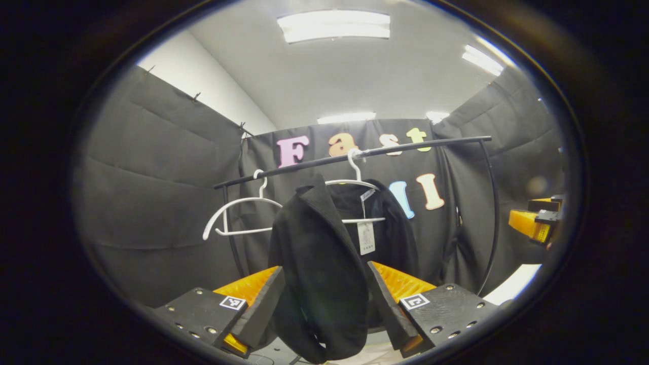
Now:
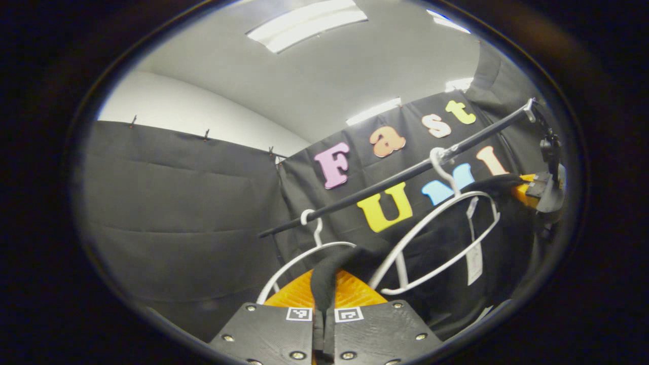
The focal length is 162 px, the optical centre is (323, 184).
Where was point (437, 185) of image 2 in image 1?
hidden
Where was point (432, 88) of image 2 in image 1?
[408, 113]
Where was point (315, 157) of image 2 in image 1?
[278, 142]
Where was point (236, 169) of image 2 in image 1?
[208, 134]
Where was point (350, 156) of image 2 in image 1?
[307, 149]
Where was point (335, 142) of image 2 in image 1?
[299, 134]
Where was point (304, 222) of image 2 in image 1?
[255, 177]
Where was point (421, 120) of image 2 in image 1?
[379, 136]
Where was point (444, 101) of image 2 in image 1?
[410, 126]
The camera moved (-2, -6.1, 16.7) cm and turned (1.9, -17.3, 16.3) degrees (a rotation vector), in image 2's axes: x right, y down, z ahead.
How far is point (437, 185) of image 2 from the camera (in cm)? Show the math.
Same point in image 1: hidden, so can't triangulate
Estimated depth ~ 77.9 cm
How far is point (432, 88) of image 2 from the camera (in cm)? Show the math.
Same point in image 1: (408, 113)
Lens distortion: too large to triangulate
Estimated depth ~ 186.9 cm
